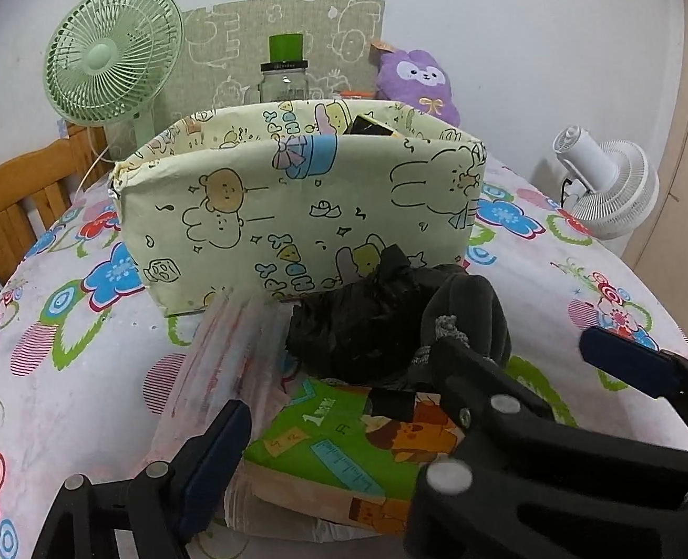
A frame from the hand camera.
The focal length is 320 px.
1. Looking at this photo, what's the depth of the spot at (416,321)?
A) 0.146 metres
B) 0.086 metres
A
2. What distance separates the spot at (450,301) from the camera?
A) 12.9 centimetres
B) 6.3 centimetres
A
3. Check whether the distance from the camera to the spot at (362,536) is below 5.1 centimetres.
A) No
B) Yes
A
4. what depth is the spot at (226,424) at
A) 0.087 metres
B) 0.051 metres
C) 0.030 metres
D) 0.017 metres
A
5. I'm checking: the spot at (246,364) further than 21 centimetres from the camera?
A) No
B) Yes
A
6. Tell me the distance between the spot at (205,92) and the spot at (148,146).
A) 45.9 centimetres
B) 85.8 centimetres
A
